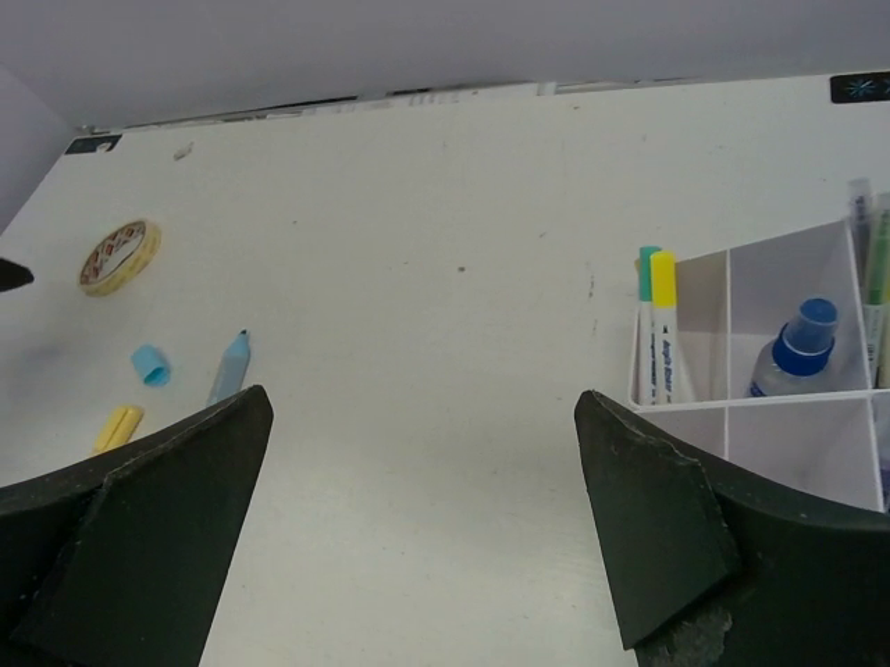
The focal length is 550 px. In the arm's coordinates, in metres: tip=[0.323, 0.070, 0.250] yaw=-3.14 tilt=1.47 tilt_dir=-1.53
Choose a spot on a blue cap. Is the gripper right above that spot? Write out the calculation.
Blue cap: pixel (804, 343)
Where the gripper would land: (550, 565)
Error right in the image ≈ 0.136 m
Error up in the image ≈ 0.062 m
Image right, in the arm's axes = (cos(yaw), sin(yaw)) = (cos(-3.14), sin(-3.14)) = (-1.000, -0.002)
Image up, in the arm's axes = (-sin(yaw), cos(yaw)) = (0.002, -1.000)
Move = error right · image right + error up · image up = 0.136 · (-1.000, -0.002) + 0.062 · (0.002, -1.000) = (-0.136, -0.062) m
Target = tip + move = (0.323, 0.070) + (-0.136, -0.062) = (0.187, 0.008) m
Length of the move = √((-0.136)² + (-0.062)²) = 0.149 m
Lined up (within 0.02 m)? 0.149 ≥ 0.02, so no
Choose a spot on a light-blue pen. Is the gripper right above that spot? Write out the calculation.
Light-blue pen: pixel (237, 357)
Where the gripper would land: (550, 565)
Error right in the image ≈ -0.259 m
Error up in the image ≈ 0.183 m
Image right, in the arm's axes = (cos(yaw), sin(yaw)) = (cos(-3.14), sin(-3.14)) = (-1.000, -0.002)
Image up, in the arm's axes = (-sin(yaw), cos(yaw)) = (0.002, -1.000)
Move = error right · image right + error up · image up = -0.259 · (-1.000, -0.002) + 0.183 · (0.002, -1.000) = (0.259, -0.182) m
Target = tip + move = (0.323, 0.070) + (0.259, -0.182) = (0.582, -0.112) m
Length of the move = √(0.259² + (-0.182)²) = 0.317 m
Lined up (within 0.02 m)? 0.317 ≥ 0.02, so no
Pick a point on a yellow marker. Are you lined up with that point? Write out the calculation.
Yellow marker: pixel (118, 430)
Where the gripper would land: (550, 565)
Error right in the image ≈ -0.371 m
Error up in the image ≈ 0.128 m
Image right, in the arm's axes = (cos(yaw), sin(yaw)) = (cos(-3.14), sin(-3.14)) = (-1.000, -0.002)
Image up, in the arm's axes = (-sin(yaw), cos(yaw)) = (0.002, -1.000)
Move = error right · image right + error up · image up = -0.371 · (-1.000, -0.002) + 0.128 · (0.002, -1.000) = (0.371, -0.127) m
Target = tip + move = (0.323, 0.070) + (0.371, -0.127) = (0.694, -0.057) m
Length of the move = √(0.371² + (-0.127)²) = 0.392 m
Lined up (within 0.02 m)? 0.392 ≥ 0.02, so no
